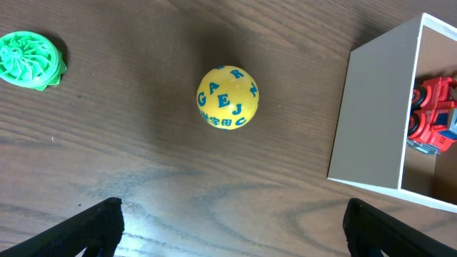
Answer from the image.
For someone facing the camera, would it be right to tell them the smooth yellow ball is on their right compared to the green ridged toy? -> no
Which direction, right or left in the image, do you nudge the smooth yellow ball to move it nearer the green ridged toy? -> left
